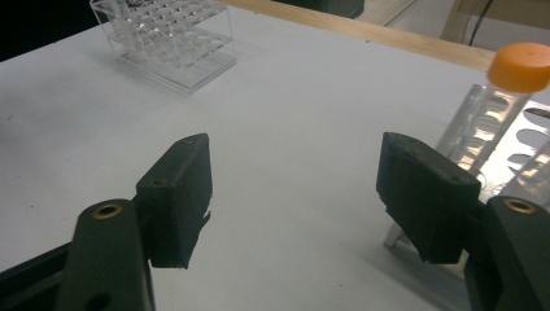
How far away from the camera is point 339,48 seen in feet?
1.232

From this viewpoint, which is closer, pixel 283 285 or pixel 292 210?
pixel 283 285

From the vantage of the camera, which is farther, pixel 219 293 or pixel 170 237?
pixel 219 293

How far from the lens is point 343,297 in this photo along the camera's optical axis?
0.560 ft

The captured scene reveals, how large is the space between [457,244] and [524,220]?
0.017m

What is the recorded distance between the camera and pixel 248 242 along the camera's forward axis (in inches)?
7.78

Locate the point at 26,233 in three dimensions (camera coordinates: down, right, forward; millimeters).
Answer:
(59, -186, 211)

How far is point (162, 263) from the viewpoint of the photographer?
0.243 feet

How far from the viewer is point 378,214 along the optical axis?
0.680 feet

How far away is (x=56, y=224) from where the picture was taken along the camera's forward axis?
21.4cm

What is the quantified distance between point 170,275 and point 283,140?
14.4 cm

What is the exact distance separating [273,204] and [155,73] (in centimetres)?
24.9

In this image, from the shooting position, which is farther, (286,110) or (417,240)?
(286,110)

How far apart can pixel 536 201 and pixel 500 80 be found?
5.8 centimetres

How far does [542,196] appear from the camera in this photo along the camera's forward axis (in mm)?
127

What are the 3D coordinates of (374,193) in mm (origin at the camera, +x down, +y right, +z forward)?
(30, 78, 220)

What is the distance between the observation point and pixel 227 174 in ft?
0.788

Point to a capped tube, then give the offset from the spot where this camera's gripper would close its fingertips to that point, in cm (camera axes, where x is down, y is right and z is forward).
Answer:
(518,64), offset (-4.1, 8.4, -0.6)
